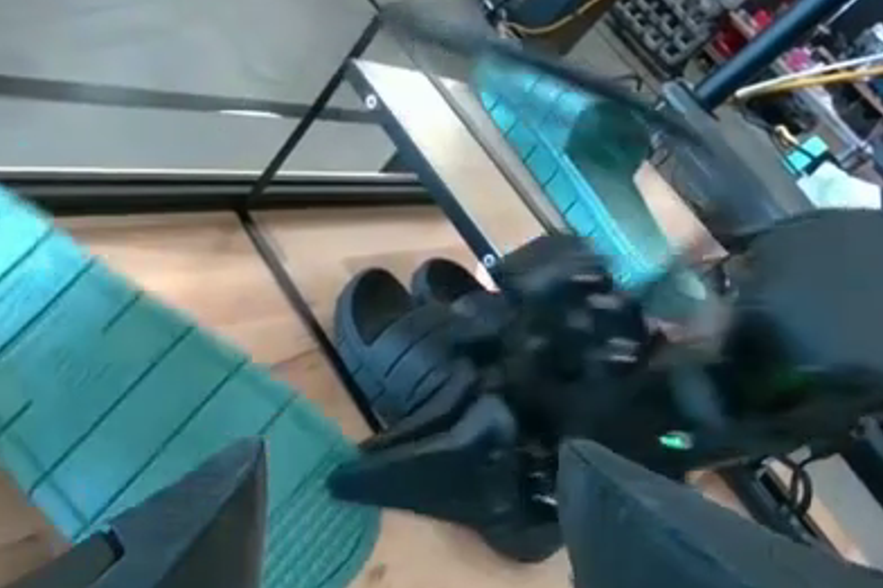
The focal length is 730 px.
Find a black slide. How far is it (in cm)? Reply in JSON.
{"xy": [395, 343], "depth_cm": 50.3}
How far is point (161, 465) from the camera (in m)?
0.302
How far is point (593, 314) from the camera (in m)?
0.275
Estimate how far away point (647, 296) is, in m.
0.284
